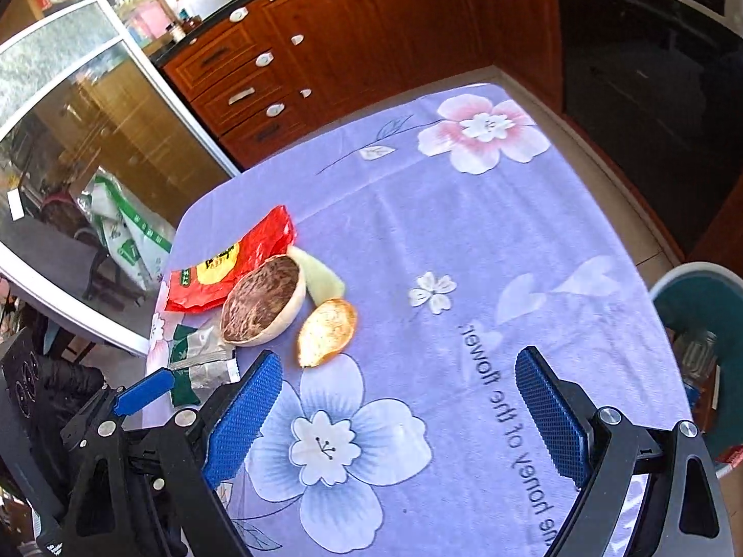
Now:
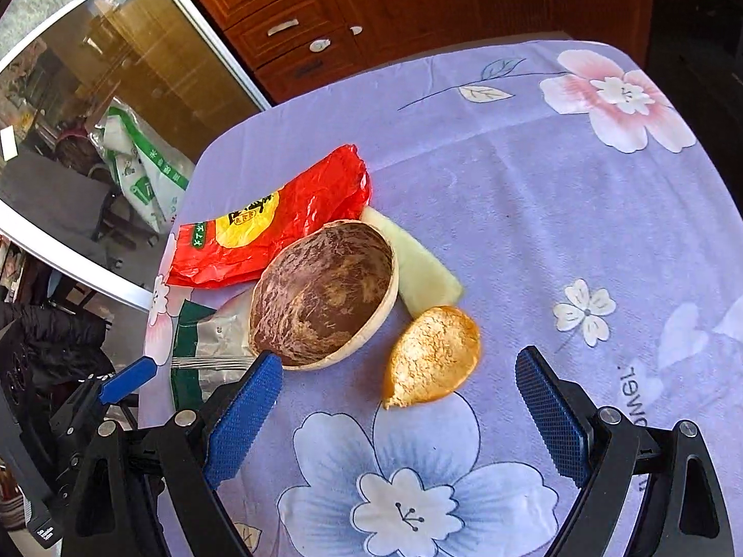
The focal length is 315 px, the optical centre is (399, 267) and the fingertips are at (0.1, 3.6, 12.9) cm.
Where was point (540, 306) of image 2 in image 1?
[399, 292]
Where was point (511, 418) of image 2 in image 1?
[383, 367]
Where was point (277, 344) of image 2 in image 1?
[239, 338]
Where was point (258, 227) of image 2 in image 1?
[226, 268]
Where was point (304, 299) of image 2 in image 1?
[256, 310]
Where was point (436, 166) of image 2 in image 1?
[338, 213]
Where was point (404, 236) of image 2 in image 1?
[314, 261]
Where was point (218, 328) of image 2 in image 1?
[201, 336]
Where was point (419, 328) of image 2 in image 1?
[321, 315]
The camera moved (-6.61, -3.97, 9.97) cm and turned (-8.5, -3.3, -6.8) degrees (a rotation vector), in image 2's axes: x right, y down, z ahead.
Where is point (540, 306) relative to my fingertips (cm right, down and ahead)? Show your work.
Same point in image 1: (399, 292)
Lens distortion: too large to triangulate
Depth ≈ 16.8 cm
Right of the camera ≈ 8.2 cm
Down from the camera ≈ 2.2 cm
From the fingertips = (right, down, depth) - fingertips = (8.2, 2.2, 16.8) - (0.1, 3.6, 12.9) = (8.1, -1.4, 3.9) cm
If I closed now, would that point be between the fingertips? no
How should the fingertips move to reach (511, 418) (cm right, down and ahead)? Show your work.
Same point in image 1: (383, 367)
Lens distortion: too large to triangulate
Depth ≈ 14.8 cm
Right of the camera ≈ 6.0 cm
Down from the camera ≈ 8.2 cm
From the fingertips = (right, down, depth) - fingertips = (6.0, 8.2, 14.8) - (0.1, 3.6, 12.9) = (5.9, 4.6, 1.9) cm
If I closed now, would that point be between the fingertips? no
